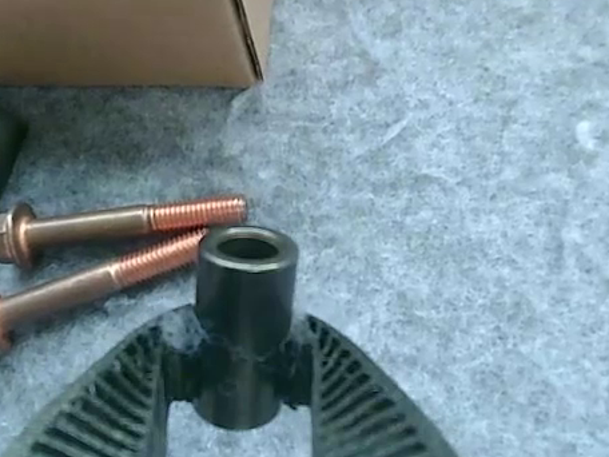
* **the spot at (594, 35) z distance from camera (inches):** 7.4
* **real distance the spot at (580, 0) to the spot at (76, 336) (inches):** 7.3
* **the spot at (580, 0) range from camera (inches):** 7.5
* **depth gap the spot at (76, 336) vs the spot at (94, 394) (inches):** 3.1
* **depth of the spot at (265, 214) (inches):** 7.1
* **distance the spot at (265, 214) to the spot at (349, 119) (inches):** 1.6
